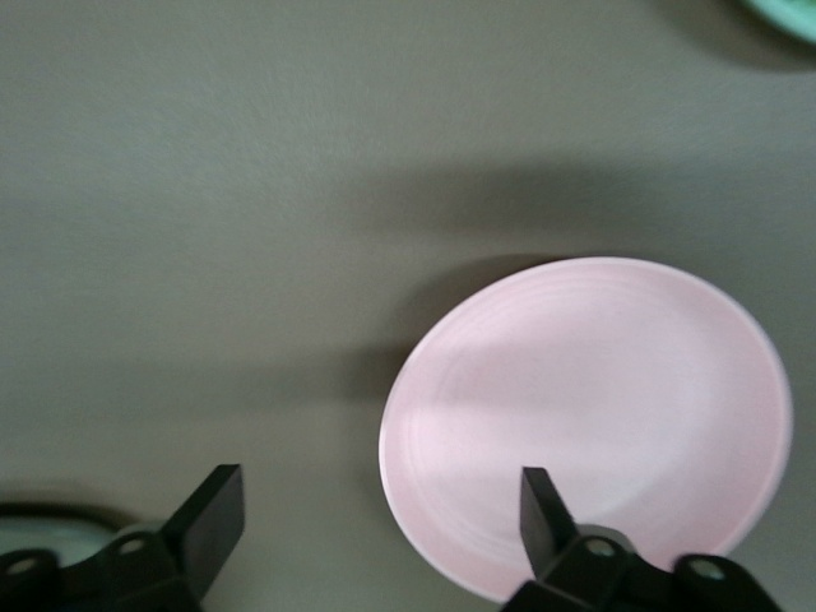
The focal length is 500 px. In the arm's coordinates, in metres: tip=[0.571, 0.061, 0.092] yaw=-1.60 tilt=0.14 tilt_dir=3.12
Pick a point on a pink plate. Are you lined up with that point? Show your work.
Pink plate: pixel (610, 372)
Where the gripper would land: (390, 407)
Error right in the image ~ 0.113 m
Error up in the image ~ 0.007 m
Image right, in the arm's axes = (cos(yaw), sin(yaw)) = (cos(-1.60), sin(-1.60)) = (-0.029, -1.000)
Image up, in the arm's axes = (-sin(yaw), cos(yaw)) = (1.000, -0.029)
Move = error right * image right + error up * image up = 0.113 * (-0.029, -1.000) + 0.007 * (1.000, -0.029) = (0.004, -0.113) m
Goal = tip + move = (0.571, 0.061) + (0.004, -0.113) = (0.575, -0.052) m
Length of the move = sqrt(0.004**2 + (-0.113)**2) = 0.113 m
Lined up (within 0.02 m)? 0.113 >= 0.02, so no
